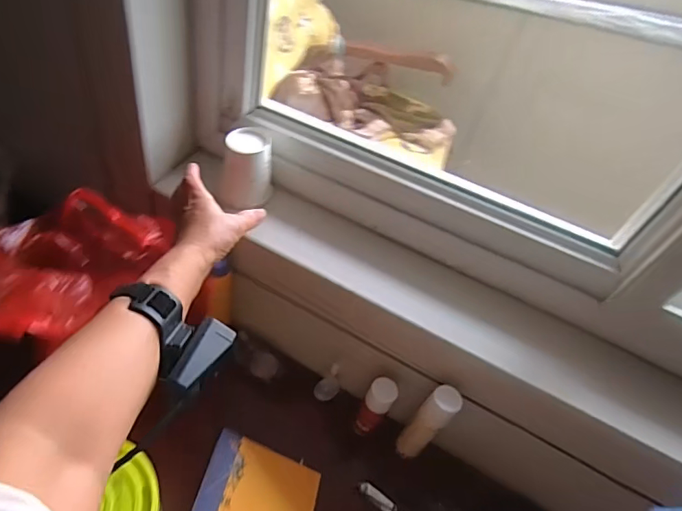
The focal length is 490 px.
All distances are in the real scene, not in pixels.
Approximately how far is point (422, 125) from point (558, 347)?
4.158 ft

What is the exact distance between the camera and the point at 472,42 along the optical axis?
71.97 inches

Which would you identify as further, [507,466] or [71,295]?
[507,466]

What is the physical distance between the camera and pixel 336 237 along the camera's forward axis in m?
0.68

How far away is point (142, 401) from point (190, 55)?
1.486 feet

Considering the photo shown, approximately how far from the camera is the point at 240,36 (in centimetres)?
59.6

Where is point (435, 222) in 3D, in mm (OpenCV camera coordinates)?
(115, -43, 654)

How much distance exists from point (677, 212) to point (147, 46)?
0.56m

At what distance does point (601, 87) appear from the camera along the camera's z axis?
168.6 centimetres

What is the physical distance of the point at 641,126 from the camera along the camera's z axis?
164.6 centimetres

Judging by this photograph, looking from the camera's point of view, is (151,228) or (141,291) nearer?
(141,291)

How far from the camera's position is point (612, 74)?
1650 mm

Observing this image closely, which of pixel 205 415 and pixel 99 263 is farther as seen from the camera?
pixel 205 415

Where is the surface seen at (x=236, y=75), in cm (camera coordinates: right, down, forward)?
(-13.9, -23.5, 62.0)

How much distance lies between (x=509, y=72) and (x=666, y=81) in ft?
1.46

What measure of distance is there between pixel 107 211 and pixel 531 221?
50.5cm

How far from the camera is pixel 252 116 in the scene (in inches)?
25.32

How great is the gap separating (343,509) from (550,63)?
5.303 ft

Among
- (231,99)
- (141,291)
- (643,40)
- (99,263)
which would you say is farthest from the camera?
(643,40)

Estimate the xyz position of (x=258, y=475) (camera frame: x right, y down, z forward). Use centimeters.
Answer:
(-10.4, 27.0, 59.4)

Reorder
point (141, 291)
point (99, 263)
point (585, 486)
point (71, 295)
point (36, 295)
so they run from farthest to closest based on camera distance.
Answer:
point (585, 486)
point (99, 263)
point (71, 295)
point (36, 295)
point (141, 291)

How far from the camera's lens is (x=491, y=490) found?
2.272ft

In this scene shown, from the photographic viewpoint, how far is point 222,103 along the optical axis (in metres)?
0.65
